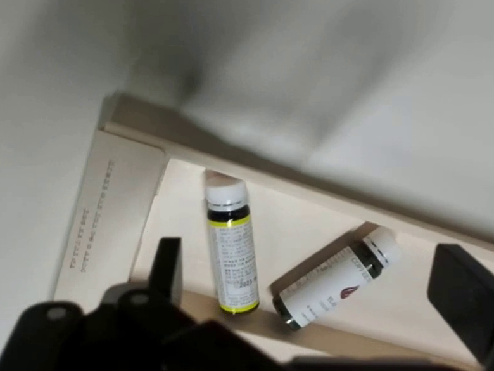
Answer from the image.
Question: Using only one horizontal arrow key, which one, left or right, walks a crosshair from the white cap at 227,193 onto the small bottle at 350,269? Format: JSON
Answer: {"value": "right"}

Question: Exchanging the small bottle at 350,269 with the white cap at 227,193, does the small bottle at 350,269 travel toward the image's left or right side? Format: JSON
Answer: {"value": "left"}

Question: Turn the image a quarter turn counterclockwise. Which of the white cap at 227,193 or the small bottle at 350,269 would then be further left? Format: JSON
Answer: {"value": "the white cap"}

